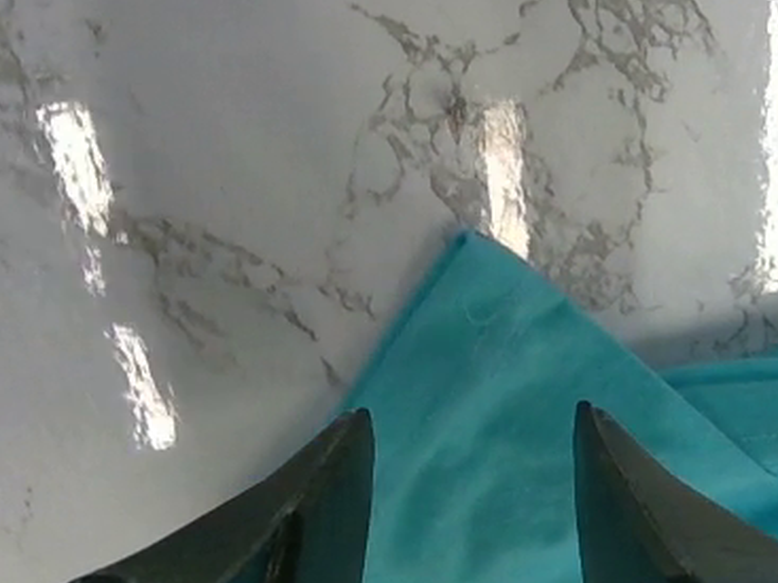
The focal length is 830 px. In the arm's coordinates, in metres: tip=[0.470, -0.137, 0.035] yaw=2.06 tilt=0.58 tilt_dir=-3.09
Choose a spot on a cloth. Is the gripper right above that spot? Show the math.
Cloth: at (488, 514)
Spot straight below the gripper: (446, 389)
Gap right in the picture ≈ 0.008 m
Gap up in the picture ≈ -0.028 m
Picture right, in the arm's axes = (cos(yaw), sin(yaw)) = (cos(2.06), sin(2.06)) = (-0.470, 0.883)
Picture up, in the arm's axes = (-sin(yaw), cos(yaw)) = (-0.883, -0.470)
Move = gap right × picture right + gap up × picture up = 0.008 × (-0.470, 0.883) + (-0.028) × (-0.883, -0.470) = (0.021, 0.020) m
Target = tip + move = (0.470, -0.137) + (0.021, 0.020) = (0.491, -0.117) m
Length of the move = √(0.021² + 0.020²) = 0.029 m
Lined up (within 0.02 m)? 0.029 ≥ 0.02, so no
